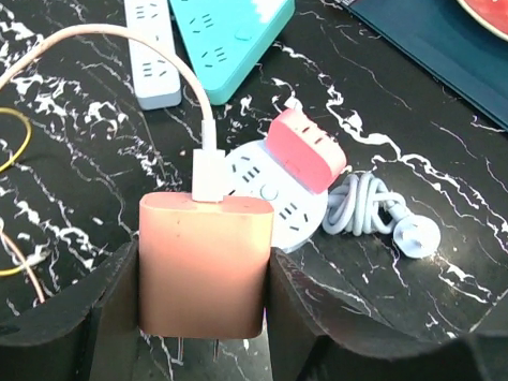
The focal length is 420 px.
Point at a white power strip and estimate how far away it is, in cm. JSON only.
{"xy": [147, 10], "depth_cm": 42.5}
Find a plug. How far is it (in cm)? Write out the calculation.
Location: (416, 232)
Endpoints: (416, 215), (416, 258)
Size in the image = 258 − 215 = 43 px
Real size ≈ 3.6 cm
Depth = focal length × real size ÷ size in the image = 420 × 3.6 ÷ 43 = 35.2 cm
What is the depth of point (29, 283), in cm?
36.9
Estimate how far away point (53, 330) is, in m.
0.076
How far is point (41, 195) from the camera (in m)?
0.395
